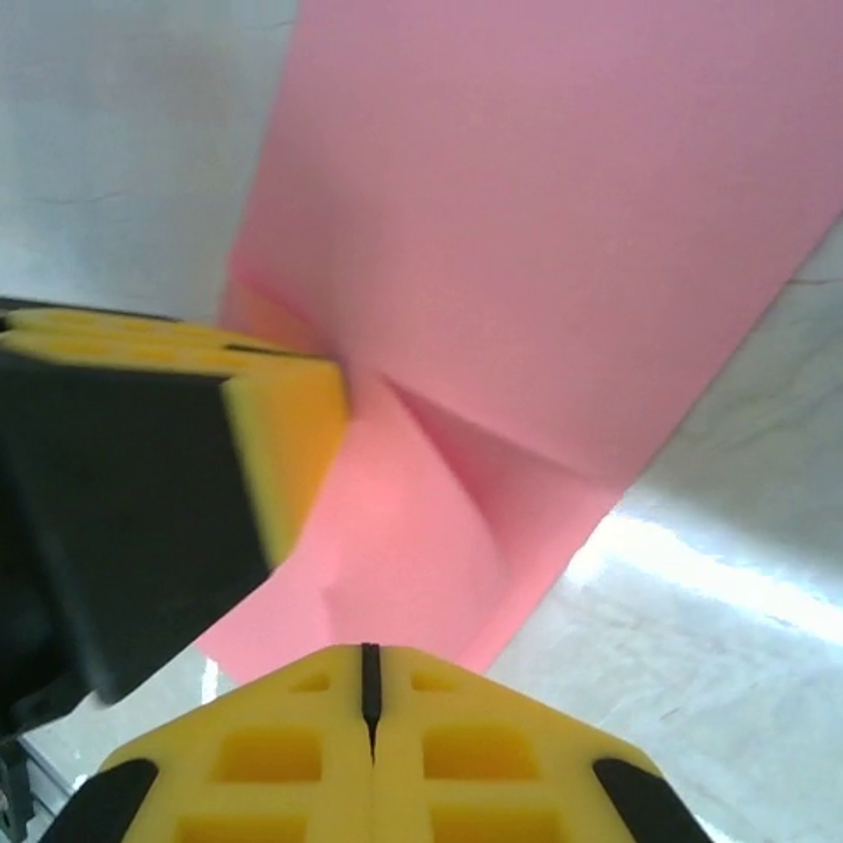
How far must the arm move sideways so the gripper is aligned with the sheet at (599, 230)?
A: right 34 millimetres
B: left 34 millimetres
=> A: right 34 millimetres
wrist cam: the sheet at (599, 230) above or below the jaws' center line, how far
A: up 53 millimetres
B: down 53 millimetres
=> A: up 53 millimetres
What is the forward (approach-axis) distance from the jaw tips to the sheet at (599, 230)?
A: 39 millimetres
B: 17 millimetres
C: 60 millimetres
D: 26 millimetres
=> A: 39 millimetres
